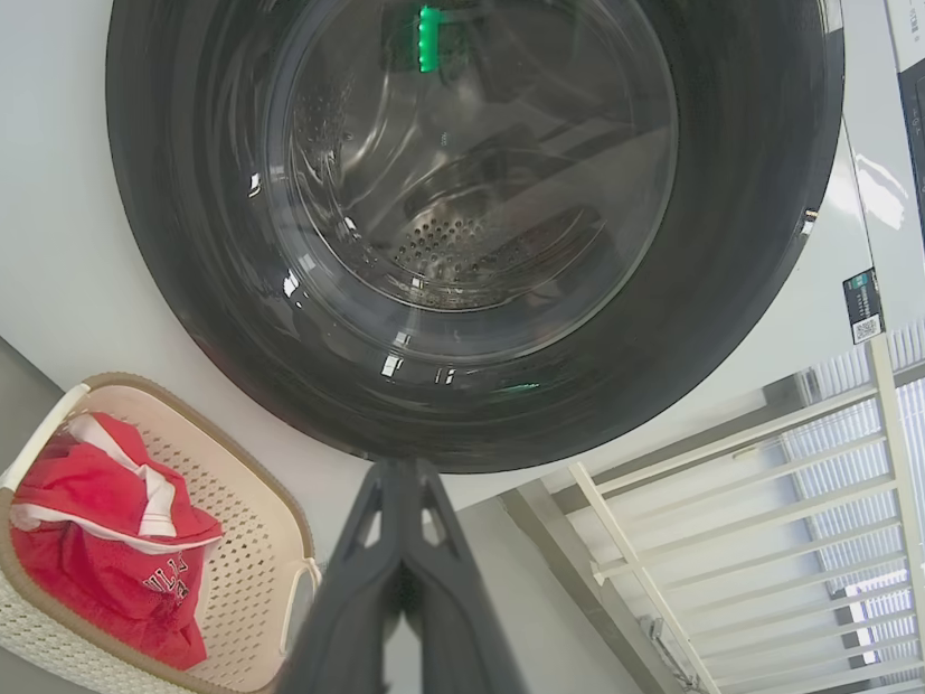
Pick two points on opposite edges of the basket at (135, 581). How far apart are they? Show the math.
Actual size: about 25.7 cm
Opposite edges: (70, 679), (230, 440)
Apparent size = sqrt((230 - 70)^2 + (679 - 440)^2) = 288 px
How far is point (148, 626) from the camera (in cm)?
50.1
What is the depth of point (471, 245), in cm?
47.4
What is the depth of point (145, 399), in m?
0.525
